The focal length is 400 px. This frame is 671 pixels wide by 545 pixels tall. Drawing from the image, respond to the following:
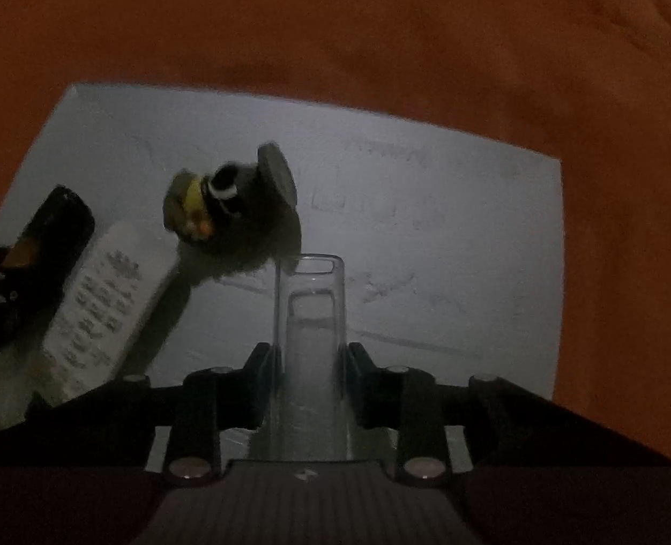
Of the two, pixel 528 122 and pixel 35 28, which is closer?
pixel 528 122

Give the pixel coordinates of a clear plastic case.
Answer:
(311, 325)

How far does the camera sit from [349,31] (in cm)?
31.0

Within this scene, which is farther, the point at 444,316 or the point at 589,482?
the point at 444,316

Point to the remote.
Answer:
(107, 308)

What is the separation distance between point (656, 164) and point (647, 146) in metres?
0.018

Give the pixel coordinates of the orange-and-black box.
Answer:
[54,229]

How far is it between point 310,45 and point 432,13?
4.95 inches

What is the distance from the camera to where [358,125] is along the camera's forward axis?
0.829ft

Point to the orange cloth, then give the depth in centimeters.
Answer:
(311, 30), 31.3 centimeters

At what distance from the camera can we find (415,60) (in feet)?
0.971

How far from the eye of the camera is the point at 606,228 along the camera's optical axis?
24.4 centimetres

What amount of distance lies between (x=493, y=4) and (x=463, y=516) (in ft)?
1.426

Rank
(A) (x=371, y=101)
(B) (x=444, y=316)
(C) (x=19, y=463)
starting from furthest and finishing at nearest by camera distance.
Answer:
(A) (x=371, y=101)
(B) (x=444, y=316)
(C) (x=19, y=463)

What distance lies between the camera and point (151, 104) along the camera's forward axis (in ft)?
0.865

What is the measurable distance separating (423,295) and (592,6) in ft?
1.396

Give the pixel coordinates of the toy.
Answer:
(231, 213)

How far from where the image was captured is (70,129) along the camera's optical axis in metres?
0.265

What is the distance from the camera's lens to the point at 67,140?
261mm

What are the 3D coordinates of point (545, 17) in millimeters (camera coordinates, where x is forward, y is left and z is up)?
(312, -224, 263)

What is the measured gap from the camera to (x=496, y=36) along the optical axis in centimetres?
30.4

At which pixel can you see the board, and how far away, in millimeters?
(446, 245), 224 millimeters

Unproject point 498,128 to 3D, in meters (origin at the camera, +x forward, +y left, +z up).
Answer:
(0.271, -0.124, 0.108)
